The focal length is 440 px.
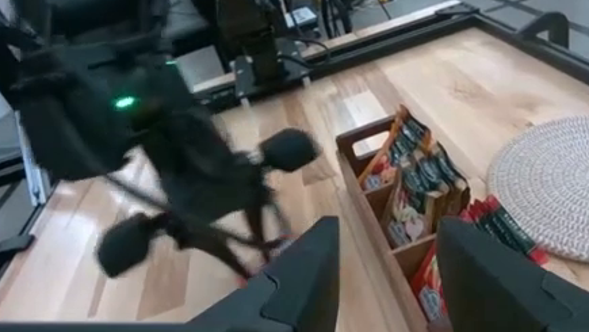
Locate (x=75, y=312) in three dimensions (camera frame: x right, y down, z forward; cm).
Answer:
(-20.9, 14.1, 45.0)

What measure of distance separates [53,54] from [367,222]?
257mm

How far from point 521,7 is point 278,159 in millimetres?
3284

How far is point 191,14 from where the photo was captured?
45.24 inches

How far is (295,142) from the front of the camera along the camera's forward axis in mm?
380

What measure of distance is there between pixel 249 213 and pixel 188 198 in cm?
6.8

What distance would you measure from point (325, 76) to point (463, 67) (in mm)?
231

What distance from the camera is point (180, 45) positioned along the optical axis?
109.1 centimetres

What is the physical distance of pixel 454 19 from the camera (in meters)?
0.730

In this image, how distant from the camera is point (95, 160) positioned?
270 mm

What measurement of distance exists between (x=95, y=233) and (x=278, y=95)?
337 mm

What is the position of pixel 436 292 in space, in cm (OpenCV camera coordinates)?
(9.5, 8.4, 28.5)

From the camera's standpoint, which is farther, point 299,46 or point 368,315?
point 299,46

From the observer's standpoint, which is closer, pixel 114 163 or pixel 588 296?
pixel 588 296

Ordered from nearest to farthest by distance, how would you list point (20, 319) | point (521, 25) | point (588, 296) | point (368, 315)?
1. point (588, 296)
2. point (368, 315)
3. point (20, 319)
4. point (521, 25)

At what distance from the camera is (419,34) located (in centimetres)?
73.1

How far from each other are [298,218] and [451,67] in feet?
1.144

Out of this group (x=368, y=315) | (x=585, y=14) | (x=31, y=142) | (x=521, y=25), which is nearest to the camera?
(x=31, y=142)

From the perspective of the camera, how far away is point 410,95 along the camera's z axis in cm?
59.1

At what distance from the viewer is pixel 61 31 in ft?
1.043

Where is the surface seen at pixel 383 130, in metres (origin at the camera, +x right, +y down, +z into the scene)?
(0.091, -0.036, 0.435)

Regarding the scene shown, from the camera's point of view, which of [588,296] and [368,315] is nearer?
[588,296]

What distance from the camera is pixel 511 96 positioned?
51.1cm
